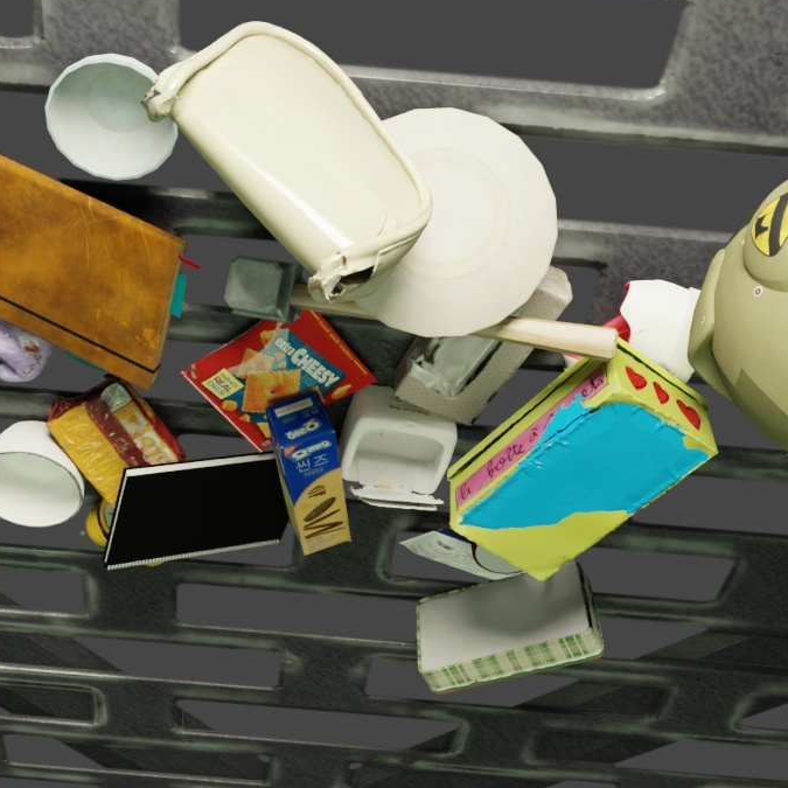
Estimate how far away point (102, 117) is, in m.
0.851
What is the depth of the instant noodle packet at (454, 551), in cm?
118.9
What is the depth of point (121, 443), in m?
1.071
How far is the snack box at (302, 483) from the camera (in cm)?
108.8
